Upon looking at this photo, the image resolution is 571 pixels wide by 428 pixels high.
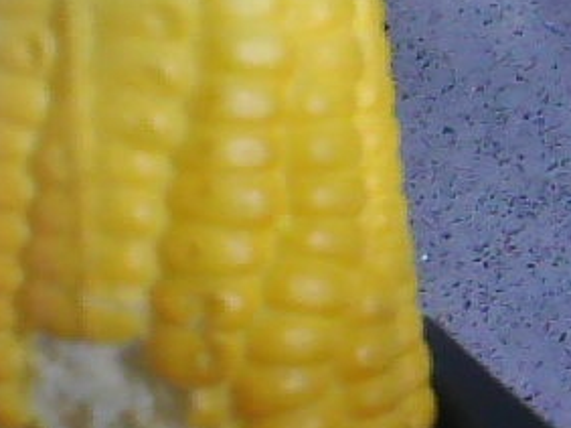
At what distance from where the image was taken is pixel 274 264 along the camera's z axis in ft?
0.277

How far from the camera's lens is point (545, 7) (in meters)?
0.357

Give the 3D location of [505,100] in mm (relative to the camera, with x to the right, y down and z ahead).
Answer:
(76, -40, 354)

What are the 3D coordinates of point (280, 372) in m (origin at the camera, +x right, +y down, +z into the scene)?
(-0.001, 0.013, 0.085)

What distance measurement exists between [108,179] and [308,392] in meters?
0.025

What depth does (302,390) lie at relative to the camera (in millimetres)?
86

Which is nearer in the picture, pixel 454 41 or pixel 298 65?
pixel 298 65

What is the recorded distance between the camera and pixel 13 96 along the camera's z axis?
0.082 meters

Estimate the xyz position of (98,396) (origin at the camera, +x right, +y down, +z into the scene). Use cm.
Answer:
(-1.6, 1.5, 8.4)

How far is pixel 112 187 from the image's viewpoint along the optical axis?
0.266 feet

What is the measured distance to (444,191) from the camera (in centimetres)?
35.4

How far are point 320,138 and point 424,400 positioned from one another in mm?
28

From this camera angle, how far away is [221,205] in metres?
0.082

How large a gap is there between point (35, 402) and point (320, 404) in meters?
0.024

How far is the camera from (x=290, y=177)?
0.084 meters

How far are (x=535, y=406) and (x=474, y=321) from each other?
0.105 feet

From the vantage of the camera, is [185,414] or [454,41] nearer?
[185,414]

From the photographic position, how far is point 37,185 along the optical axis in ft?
0.269

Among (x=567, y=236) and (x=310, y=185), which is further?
(x=567, y=236)
